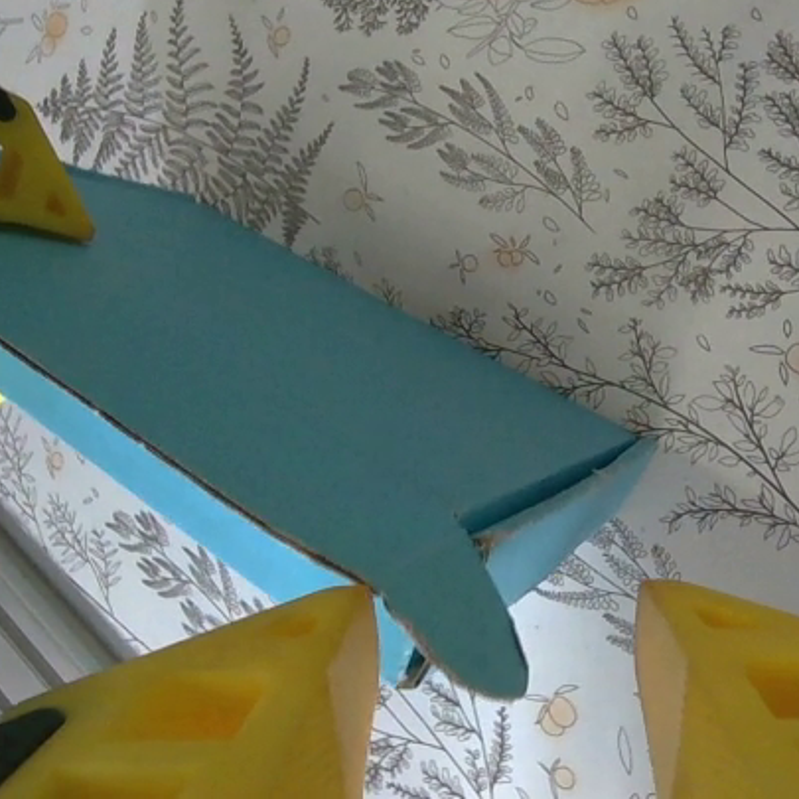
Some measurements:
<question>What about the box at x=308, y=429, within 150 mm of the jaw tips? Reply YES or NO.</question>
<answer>YES</answer>
